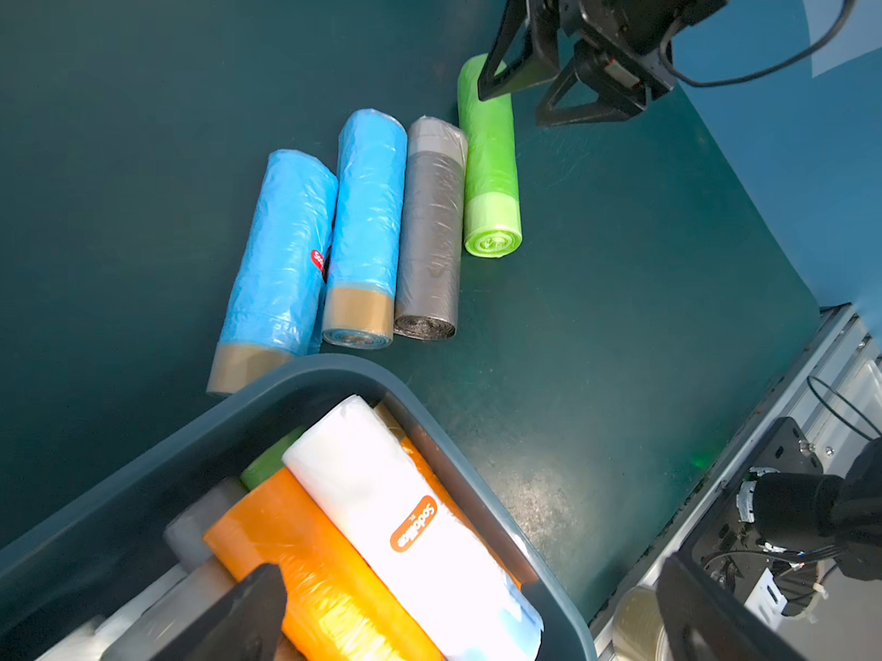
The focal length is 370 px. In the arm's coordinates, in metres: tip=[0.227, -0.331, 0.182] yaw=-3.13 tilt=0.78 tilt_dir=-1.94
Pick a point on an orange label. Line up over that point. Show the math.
Orange label: at (414, 524)
Where the gripper would land: (403, 514)
Error right in the image ≈ 0.005 m
Error up in the image ≈ -0.004 m
Image right, in the arm's axes = (cos(yaw), sin(yaw)) = (cos(-3.13), sin(-3.13)) = (-1.000, -0.012)
Image up, in the arm's axes = (-sin(yaw), cos(yaw)) = (0.012, -1.000)
Move = error right × image right + error up × image up = 0.005 × (-1.000, -0.012) + (-0.004) × (0.012, -1.000) = (-0.005, 0.004) m
New position = tip + move = (0.227, -0.331) + (-0.005, 0.004) = (0.222, -0.327) m
Length of the move = √((-0.005)² + 0.004²) = 0.006 m
Already lined up (within 0.02 m)? 0.006 < 0.02, so yes
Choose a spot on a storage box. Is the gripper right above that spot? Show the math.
Storage box: at (311, 370)
Where the gripper would land: (403, 514)
Error right in the image ≈ -0.044 m
Error up in the image ≈ 0.063 m
Image right, in the arm's axes = (cos(yaw), sin(yaw)) = (cos(-3.13), sin(-3.13)) = (-1.000, -0.012)
Image up, in the arm's axes = (-sin(yaw), cos(yaw)) = (0.012, -1.000)
Move = error right × image right + error up × image up = -0.044 × (-1.000, -0.012) + 0.063 × (0.012, -1.000) = (0.045, -0.062) m
New position = tip + move = (0.227, -0.331) + (0.045, -0.062) = (0.272, -0.393) m
Length of the move = √(0.045² + (-0.062)²) = 0.077 m
Lined up (within 0.02 m)? 0.077 ≥ 0.02, so no
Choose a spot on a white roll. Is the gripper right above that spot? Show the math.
White roll: at (362, 469)
Where the gripper would land: (403, 514)
Error right in the image ≈ -0.019 m
Error up in the image ≈ 0.019 m
Image right, in the arm's axes = (cos(yaw), sin(yaw)) = (cos(-3.13), sin(-3.13)) = (-1.000, -0.012)
Image up, in the arm's axes = (-sin(yaw), cos(yaw)) = (0.012, -1.000)
Move = error right × image right + error up × image up = -0.019 × (-1.000, -0.012) + 0.019 × (0.012, -1.000) = (0.019, -0.019) m
New position = tip + move = (0.227, -0.331) + (0.019, -0.019) = (0.246, -0.350) m
Length of the move = √(0.019² + (-0.019)²) = 0.027 m
Lined up (within 0.02 m)? 0.027 ≥ 0.02, so no
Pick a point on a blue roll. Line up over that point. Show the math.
Blue roll: at (283, 246)
Where the gripper would land: (403, 514)
Error right in the image ≈ -0.068 m
Error up in the image ≈ 0.139 m
Image right, in the arm's axes = (cos(yaw), sin(yaw)) = (cos(-3.13), sin(-3.13)) = (-1.000, -0.012)
Image up, in the arm's axes = (-sin(yaw), cos(yaw)) = (0.012, -1.000)
Move = error right × image right + error up × image up = -0.068 × (-1.000, -0.012) + 0.139 × (0.012, -1.000) = (0.070, -0.138) m
New position = tip + move = (0.227, -0.331) + (0.070, -0.138) = (0.297, -0.469) m
Length of the move = √(0.070² + (-0.138)²) = 0.155 m
Already lined up (within 0.02 m)? 0.155 ≥ 0.02, so no
